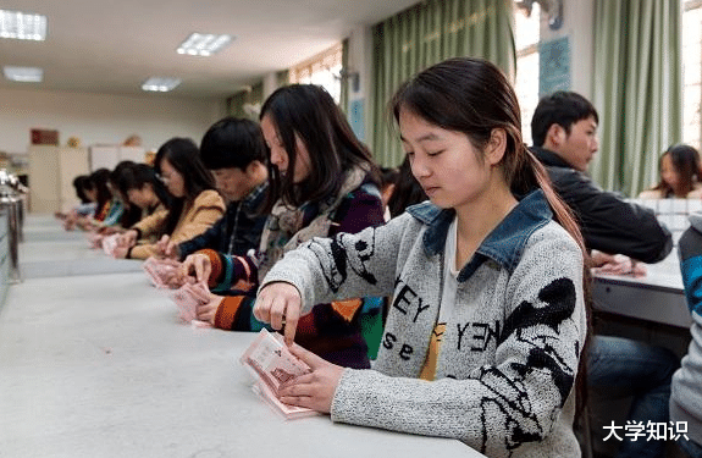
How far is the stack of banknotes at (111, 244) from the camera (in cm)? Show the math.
Endpoints: (116, 233), (112, 256)
True size ≈ 10.8 cm
Size in pixels = √((116 - 112)² + (256 - 233)²) = 23 px
Focal length ≈ 630 px
Depth = focal length · true size / size in pixels = 630 · 10.8 / 23 = 295.8 cm
